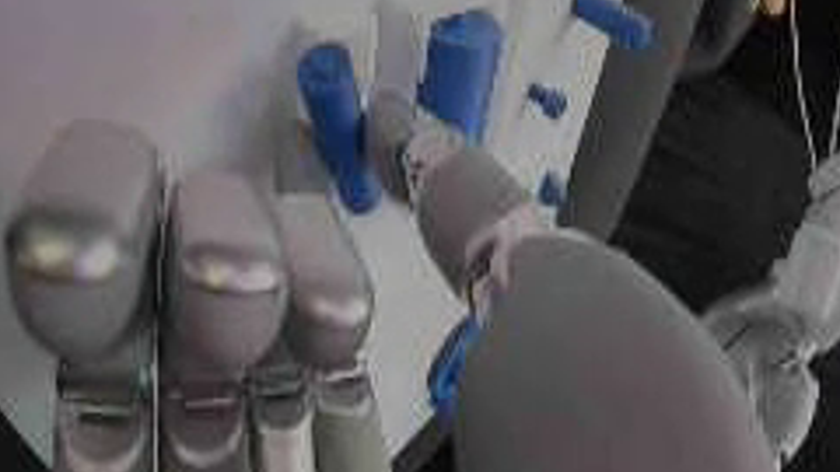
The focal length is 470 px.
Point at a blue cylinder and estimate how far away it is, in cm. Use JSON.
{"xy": [463, 50], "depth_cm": 14.0}
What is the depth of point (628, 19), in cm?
20.7
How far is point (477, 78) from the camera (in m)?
0.15
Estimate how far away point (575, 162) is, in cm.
39.9
